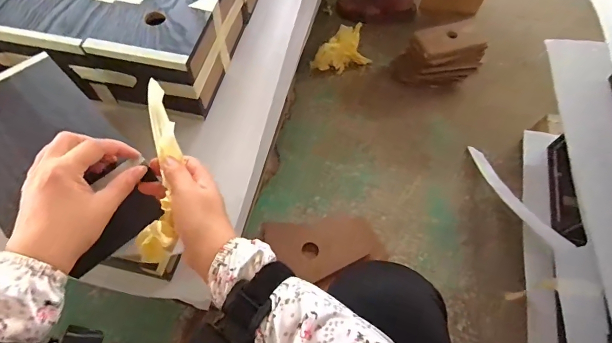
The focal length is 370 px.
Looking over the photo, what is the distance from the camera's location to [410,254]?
0.842m

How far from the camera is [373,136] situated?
979 mm

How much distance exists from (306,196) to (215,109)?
397 mm

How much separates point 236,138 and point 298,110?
1.721ft

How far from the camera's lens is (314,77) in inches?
42.83

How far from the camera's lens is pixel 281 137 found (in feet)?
3.193

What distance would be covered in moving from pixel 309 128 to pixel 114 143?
679 millimetres

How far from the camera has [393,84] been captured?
3.528 feet

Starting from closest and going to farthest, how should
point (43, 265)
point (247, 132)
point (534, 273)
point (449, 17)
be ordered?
point (43, 265), point (247, 132), point (534, 273), point (449, 17)

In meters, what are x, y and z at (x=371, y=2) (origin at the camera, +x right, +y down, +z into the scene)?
(0.216, -0.557, 1.204)

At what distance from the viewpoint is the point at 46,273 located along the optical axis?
0.280 meters

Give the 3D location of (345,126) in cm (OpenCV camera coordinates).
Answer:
(10.7, -12.2, 99.4)

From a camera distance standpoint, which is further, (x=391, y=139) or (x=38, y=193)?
(x=391, y=139)

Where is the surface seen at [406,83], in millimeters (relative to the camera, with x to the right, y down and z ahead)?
(290, -254, 1054)

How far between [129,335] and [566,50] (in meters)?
0.984

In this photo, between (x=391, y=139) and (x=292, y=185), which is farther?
(x=391, y=139)

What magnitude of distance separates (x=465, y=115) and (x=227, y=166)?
2.619ft

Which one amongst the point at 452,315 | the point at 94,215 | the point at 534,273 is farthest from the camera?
the point at 452,315

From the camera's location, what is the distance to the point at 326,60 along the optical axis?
104.4cm

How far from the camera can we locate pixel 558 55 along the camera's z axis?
68.3 cm

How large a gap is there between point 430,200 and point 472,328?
0.309 meters

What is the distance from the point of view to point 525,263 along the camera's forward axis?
0.733 metres

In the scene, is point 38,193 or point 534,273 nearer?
point 38,193
